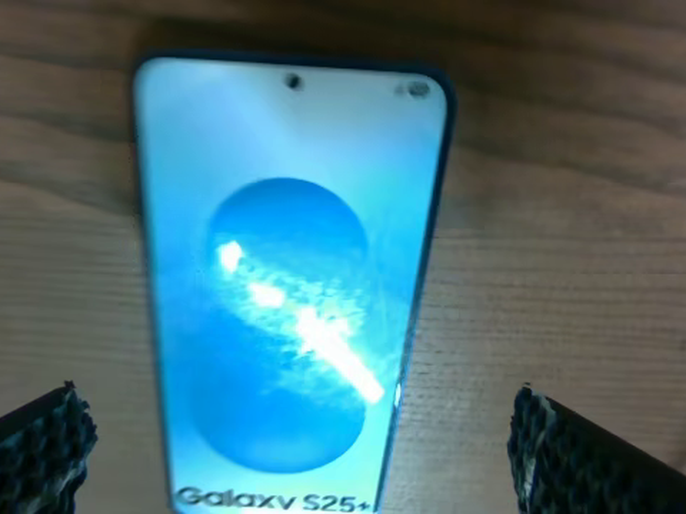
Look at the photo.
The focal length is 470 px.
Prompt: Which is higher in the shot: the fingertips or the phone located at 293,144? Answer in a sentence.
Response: The phone located at 293,144 is higher in the shot.

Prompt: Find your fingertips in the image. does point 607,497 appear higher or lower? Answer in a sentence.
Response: Point 607,497 is lower in the image.

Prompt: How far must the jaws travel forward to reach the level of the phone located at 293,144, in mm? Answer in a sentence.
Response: Looking down the gripper's axis, the fingertips are behind the phone located at 293,144 by 37 millimetres.

